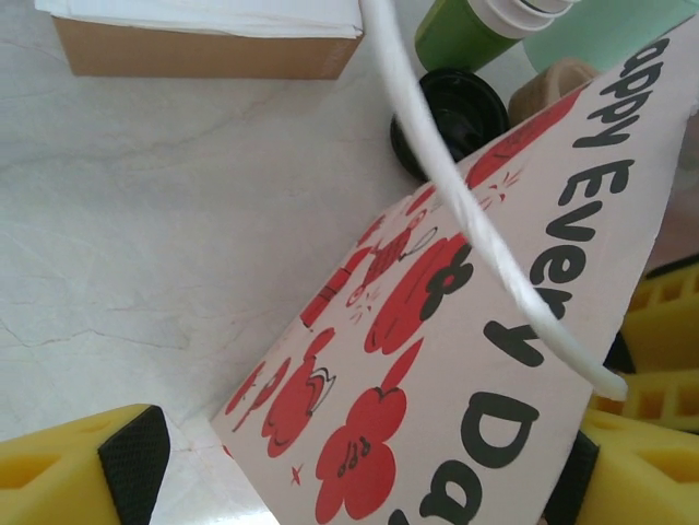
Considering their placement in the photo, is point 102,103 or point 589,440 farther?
point 102,103

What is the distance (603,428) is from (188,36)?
1.017 feet

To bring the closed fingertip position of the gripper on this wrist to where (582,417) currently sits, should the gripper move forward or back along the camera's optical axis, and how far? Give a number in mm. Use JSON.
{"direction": "back", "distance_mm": 17}

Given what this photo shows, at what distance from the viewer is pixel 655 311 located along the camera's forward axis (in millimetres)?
142

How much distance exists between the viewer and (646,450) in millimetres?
68

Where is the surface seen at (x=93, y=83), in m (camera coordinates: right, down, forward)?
(-0.177, -0.128, 0.301)

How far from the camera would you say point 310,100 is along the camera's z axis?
36.3cm

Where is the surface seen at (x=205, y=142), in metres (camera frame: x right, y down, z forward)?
(-0.104, -0.092, 0.324)

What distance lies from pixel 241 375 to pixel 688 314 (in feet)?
0.848

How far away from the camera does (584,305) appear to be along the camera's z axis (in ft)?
0.283

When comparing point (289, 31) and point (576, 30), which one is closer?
point (289, 31)

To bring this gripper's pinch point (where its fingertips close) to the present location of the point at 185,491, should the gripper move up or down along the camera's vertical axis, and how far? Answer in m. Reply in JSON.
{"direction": "down", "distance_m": 0.115}

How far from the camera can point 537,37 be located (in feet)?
1.489

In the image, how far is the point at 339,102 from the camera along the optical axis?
37.3cm

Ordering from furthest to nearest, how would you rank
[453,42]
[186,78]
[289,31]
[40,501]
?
1. [453,42]
2. [186,78]
3. [289,31]
4. [40,501]

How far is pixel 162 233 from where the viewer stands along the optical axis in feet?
0.991

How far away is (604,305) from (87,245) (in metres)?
0.299

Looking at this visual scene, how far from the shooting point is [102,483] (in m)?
0.069

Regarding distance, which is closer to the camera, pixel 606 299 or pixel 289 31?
pixel 606 299

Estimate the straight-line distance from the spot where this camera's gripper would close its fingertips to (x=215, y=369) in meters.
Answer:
0.230

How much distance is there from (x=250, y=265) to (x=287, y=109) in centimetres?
13.4

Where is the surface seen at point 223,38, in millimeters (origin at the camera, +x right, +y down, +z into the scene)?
(-82, -153, 289)

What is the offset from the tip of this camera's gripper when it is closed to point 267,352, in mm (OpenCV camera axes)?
(-55, 28, 213)

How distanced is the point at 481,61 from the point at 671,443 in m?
0.367

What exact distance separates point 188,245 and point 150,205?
3.8 centimetres

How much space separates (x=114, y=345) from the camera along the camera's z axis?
28.0cm

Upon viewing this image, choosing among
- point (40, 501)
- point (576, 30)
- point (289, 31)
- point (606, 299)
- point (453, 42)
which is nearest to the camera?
point (40, 501)
